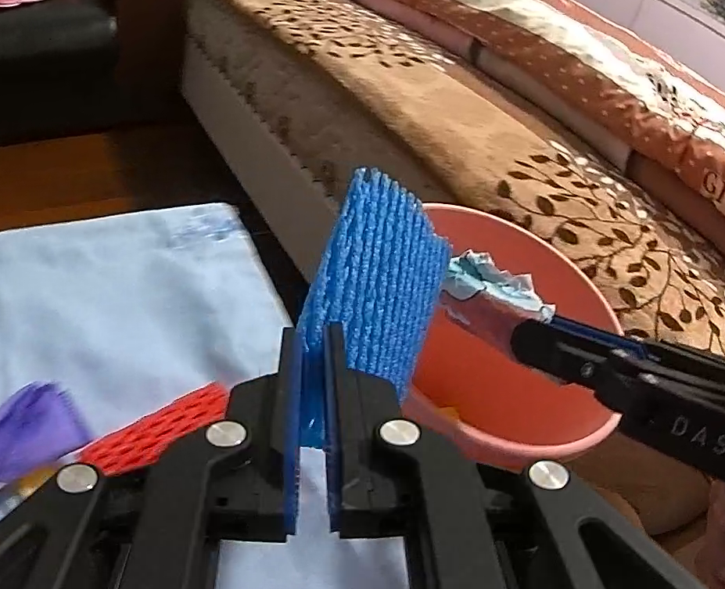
please estimate depth for the black armchair at column 25, row 37
In inches, please. Answer in JSON. -> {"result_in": 32.0}
From the camera, how far is the purple packet at column 12, row 437? In inches, please. Answer in JSON. -> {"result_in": 6.4}
Roughly how much farther back than point column 281, row 398 is point column 21, row 292? In inches, please. Answer in JSON. -> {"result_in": 5.8}
Point column 317, row 375 further away than point column 227, row 289? Answer in JSON. -> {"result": false}
How far away from the viewer does point column 243, row 317 sit? In inches, please. Answer in JSON. -> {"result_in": 11.2}
Compute the norm of the vector from the purple packet at column 12, row 437 to the black armchair at column 25, row 37. In inches, please. Answer in JSON. -> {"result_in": 44.4}
Checking: how far is point column 71, row 25 from my camera right now? In inches, please. Answer in JSON. -> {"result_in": 34.4}
Estimate the camera's range to point column 233, row 455. In inches, please. Answer in JSON. -> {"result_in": 3.0}
